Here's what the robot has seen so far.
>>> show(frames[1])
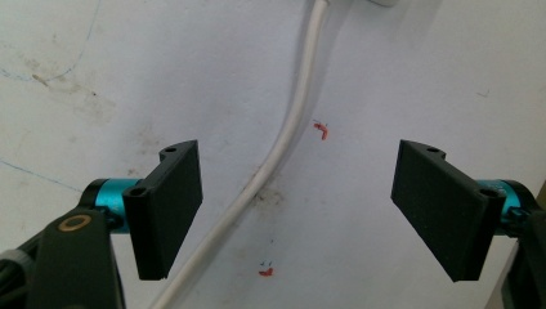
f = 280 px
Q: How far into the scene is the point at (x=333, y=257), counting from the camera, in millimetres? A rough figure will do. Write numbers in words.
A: one hundred eighty millimetres
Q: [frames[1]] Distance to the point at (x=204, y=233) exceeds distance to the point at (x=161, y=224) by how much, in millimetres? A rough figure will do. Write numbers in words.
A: one hundred two millimetres
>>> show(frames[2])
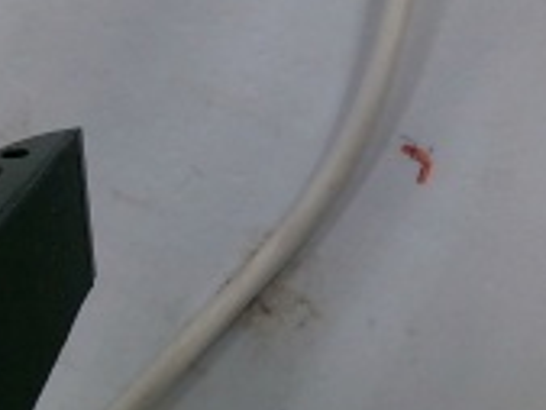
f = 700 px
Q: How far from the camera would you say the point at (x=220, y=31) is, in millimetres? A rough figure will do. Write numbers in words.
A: one hundred eighty-five millimetres
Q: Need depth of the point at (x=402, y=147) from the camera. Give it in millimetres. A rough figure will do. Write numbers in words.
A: one hundred eighty-seven millimetres
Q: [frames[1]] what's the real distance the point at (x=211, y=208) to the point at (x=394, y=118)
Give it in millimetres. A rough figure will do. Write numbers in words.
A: one hundred twenty-seven millimetres
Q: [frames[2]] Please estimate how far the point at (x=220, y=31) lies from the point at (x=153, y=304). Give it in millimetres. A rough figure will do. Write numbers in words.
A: seventy-five millimetres
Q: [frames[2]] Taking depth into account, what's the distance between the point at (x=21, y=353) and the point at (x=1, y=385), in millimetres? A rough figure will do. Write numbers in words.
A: six millimetres
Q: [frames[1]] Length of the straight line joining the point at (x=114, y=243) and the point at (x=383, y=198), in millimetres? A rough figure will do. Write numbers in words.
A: one hundred seventy-three millimetres
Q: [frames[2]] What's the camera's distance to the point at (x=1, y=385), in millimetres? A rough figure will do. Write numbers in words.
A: seventy-nine millimetres
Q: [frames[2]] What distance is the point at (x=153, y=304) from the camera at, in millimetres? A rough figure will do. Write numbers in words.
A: one hundred eighty-eight millimetres
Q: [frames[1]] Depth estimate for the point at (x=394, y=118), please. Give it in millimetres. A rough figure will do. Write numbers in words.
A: one hundred seventy-two millimetres
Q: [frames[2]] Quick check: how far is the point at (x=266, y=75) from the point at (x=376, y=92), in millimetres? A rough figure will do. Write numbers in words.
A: twenty-nine millimetres
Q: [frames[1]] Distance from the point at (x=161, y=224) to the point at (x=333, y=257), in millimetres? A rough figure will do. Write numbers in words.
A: one hundred thirty-four millimetres
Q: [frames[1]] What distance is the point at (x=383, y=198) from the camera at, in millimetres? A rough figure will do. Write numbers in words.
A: one hundred seventy-seven millimetres
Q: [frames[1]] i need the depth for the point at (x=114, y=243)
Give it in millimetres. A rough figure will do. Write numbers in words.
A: one hundred seventy-eight millimetres
